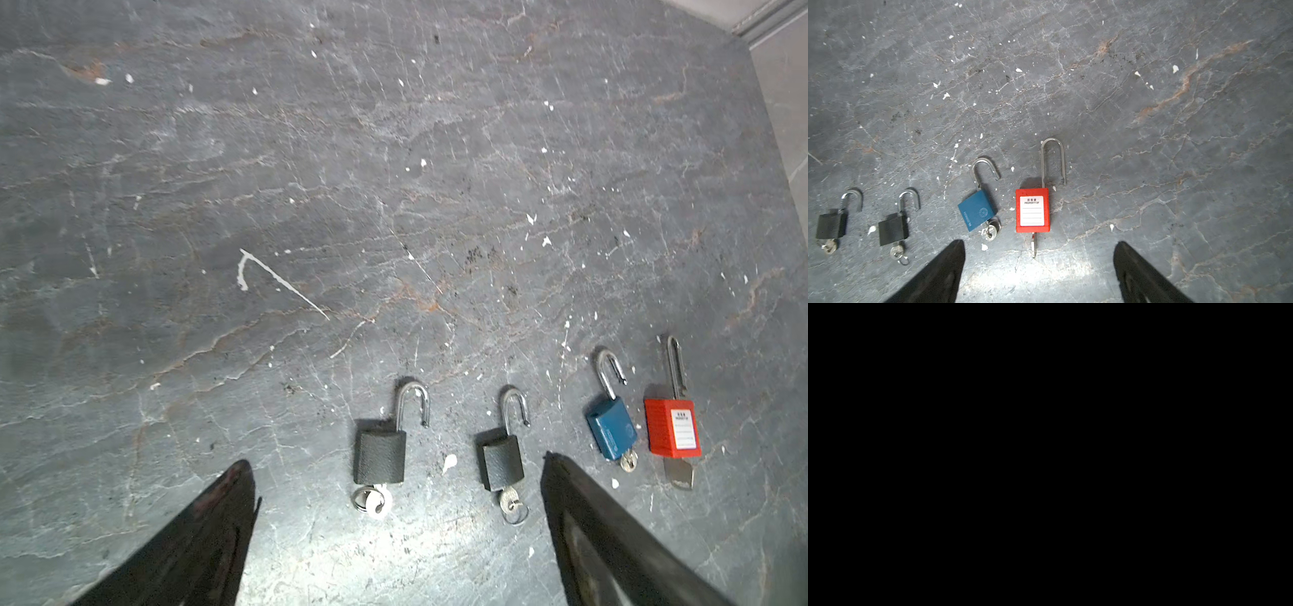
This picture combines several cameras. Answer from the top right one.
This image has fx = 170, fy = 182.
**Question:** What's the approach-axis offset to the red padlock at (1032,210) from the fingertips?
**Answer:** 8.5 cm more.

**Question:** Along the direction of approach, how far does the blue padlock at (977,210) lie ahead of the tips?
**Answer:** It's 9.3 cm.

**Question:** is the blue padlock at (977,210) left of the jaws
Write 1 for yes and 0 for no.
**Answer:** 1

